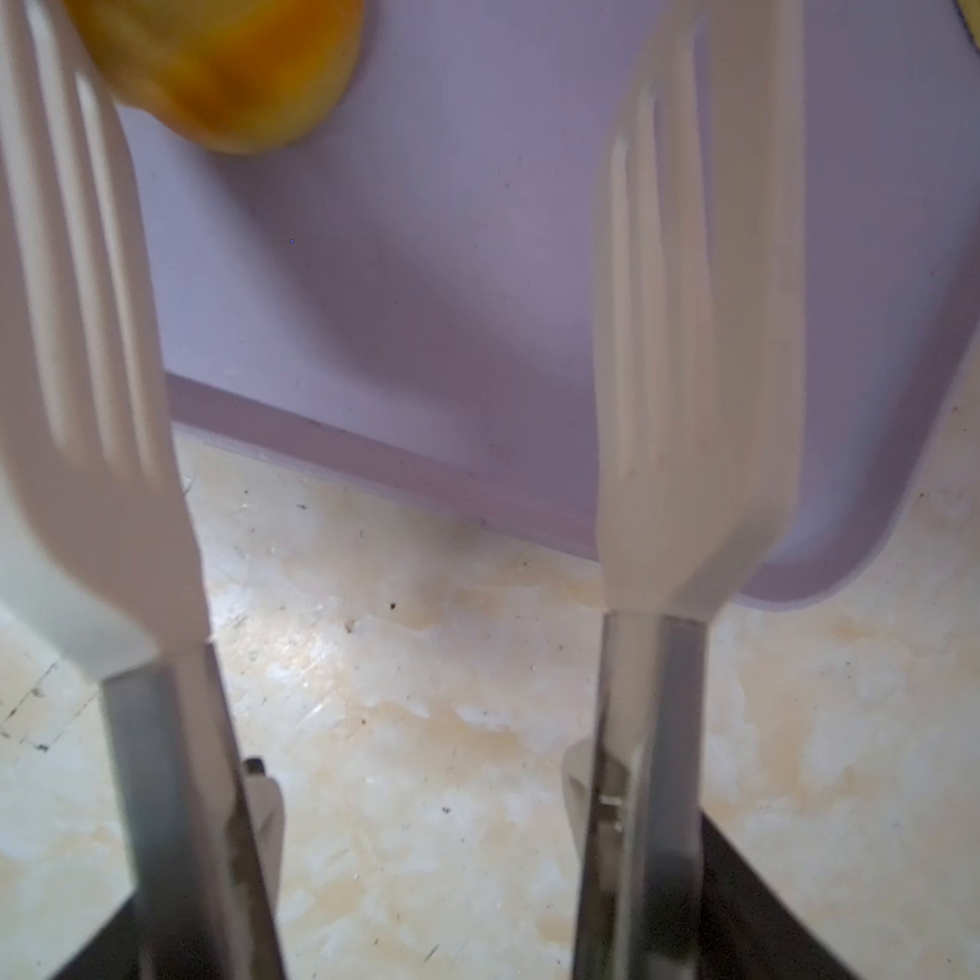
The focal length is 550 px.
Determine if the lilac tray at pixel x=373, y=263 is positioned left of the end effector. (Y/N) Y
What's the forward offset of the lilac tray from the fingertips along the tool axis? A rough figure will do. Around 0.07 m
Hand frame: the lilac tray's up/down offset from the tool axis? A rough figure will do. Up by 0.07 m
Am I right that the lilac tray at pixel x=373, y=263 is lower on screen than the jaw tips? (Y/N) N
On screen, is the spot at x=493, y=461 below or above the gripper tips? Above
